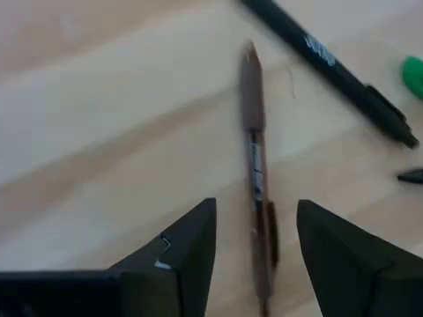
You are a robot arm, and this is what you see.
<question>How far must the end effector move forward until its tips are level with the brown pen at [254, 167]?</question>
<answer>Estimated 3.9 cm.</answer>
